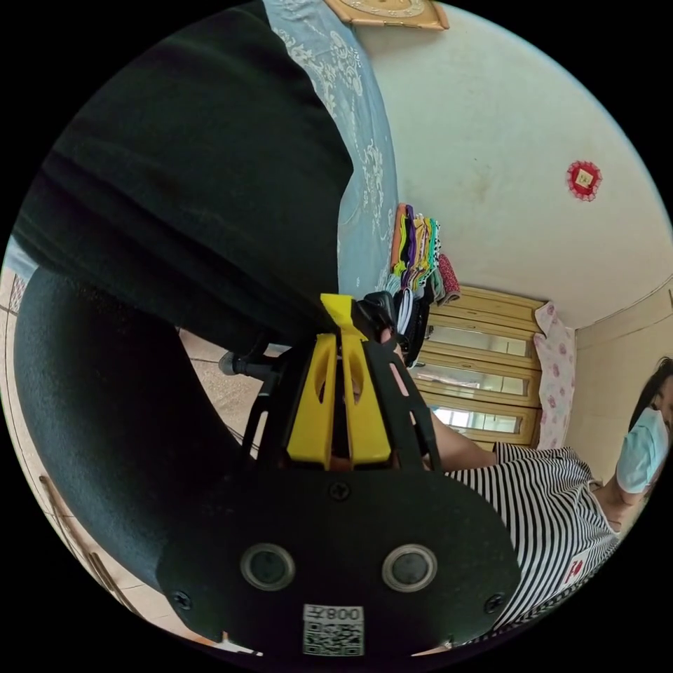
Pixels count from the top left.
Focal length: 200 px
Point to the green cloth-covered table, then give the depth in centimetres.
The camera can't see the green cloth-covered table from here.
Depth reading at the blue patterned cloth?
The depth is 49.7 cm.
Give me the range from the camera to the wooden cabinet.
Looks like 172.0 cm.
